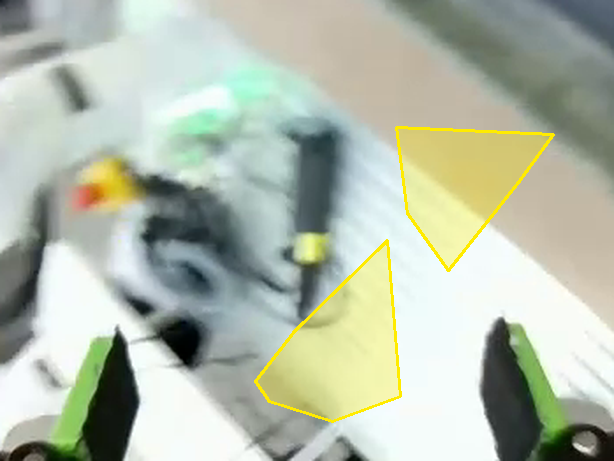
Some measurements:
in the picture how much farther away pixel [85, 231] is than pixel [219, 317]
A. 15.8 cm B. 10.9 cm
A
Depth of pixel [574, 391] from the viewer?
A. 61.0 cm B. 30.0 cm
A
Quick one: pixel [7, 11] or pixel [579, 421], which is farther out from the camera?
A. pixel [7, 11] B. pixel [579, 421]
A
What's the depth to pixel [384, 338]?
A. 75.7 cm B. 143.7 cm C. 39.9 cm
A
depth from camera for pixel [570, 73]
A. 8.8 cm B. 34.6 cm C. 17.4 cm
B
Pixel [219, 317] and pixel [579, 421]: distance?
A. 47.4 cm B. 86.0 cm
B
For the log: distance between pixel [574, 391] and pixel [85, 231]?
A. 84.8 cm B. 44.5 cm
A
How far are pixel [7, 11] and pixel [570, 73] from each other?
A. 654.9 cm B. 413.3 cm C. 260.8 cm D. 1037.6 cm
C
